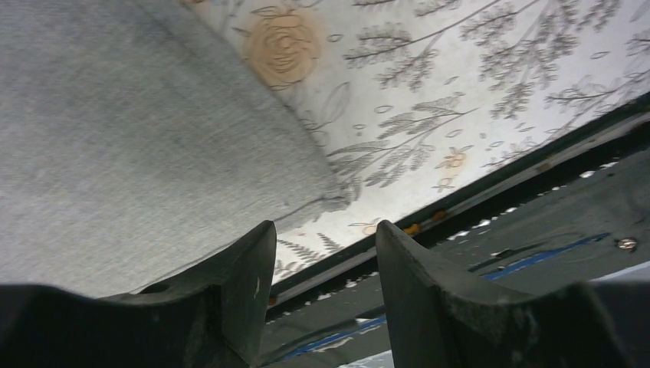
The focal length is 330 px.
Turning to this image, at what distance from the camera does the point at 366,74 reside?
13.2cm

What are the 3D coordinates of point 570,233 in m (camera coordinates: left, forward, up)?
(-0.153, 0.206, -0.029)

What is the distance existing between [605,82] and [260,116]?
148 mm

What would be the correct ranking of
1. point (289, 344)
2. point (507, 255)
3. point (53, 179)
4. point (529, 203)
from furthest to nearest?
point (289, 344), point (507, 255), point (529, 203), point (53, 179)

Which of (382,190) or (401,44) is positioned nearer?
(401,44)

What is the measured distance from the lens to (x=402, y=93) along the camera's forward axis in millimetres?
139

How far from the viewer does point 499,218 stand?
0.643ft

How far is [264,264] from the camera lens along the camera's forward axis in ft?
0.394

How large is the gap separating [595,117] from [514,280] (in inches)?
5.32

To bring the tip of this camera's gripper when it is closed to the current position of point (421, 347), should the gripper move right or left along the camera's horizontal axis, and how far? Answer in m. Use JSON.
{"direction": "right", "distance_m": 0.023}

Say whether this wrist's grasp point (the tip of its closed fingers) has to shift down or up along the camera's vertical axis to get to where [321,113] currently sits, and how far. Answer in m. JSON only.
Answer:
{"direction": "up", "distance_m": 0.051}

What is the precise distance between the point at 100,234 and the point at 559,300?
0.220 meters

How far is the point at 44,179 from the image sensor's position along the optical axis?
6.33 inches

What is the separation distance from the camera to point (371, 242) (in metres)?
0.210

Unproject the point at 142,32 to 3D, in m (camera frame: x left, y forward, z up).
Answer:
(0.066, 0.117, 0.055)

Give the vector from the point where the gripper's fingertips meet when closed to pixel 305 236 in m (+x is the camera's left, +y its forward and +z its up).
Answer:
(0.013, 0.051, -0.011)

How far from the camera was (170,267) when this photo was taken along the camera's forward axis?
0.217 meters

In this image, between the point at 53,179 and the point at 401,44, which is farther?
the point at 53,179

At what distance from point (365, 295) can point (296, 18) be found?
20.0 cm

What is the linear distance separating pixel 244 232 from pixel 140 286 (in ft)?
0.320

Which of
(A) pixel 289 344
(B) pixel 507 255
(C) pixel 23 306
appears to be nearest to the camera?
(C) pixel 23 306

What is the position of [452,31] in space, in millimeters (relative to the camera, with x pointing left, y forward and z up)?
(-46, 122, 58)

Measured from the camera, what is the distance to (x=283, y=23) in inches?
4.63

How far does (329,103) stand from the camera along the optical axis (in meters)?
0.140

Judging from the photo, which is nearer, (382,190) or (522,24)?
(522,24)

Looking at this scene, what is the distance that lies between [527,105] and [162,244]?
0.209 m

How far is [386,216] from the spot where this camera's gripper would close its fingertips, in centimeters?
5.5
